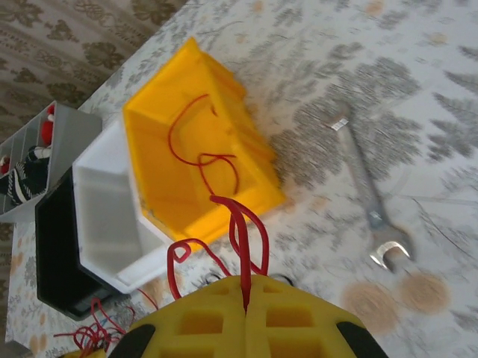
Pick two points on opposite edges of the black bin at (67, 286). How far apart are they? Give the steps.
Physical size: about 18.1 cm
Edges: (41, 200), (88, 315)
Apparent size = sqrt((88 - 41)^2 + (315 - 200)^2) = 124 px
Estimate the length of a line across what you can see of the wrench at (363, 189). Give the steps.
Physical size: about 12.1 cm
Edges: (330, 118), (390, 248)
Apparent size = sqrt((390 - 330)^2 + (248 - 118)^2) = 143 px
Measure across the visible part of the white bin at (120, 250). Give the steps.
Physical size: about 18.4 cm
Edges: (84, 151), (140, 285)
Apparent size = sqrt((140 - 84)^2 + (285 - 151)^2) = 145 px
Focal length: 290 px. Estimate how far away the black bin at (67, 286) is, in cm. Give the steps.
Distance = focal length * physical size / apparent size = 290 * 18.1 / 124 = 42.3 cm
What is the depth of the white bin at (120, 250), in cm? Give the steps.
Distance = focal length * physical size / apparent size = 290 * 18.4 / 145 = 36.8 cm
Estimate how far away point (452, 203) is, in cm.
20.3
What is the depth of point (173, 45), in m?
0.437
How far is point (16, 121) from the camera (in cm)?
65.6
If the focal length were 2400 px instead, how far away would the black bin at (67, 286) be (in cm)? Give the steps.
Distance = focal length * physical size / apparent size = 2400 * 18.1 / 124 = 350.3 cm
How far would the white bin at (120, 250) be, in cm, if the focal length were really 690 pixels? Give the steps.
Distance = focal length * physical size / apparent size = 690 * 18.4 / 145 = 87.6 cm
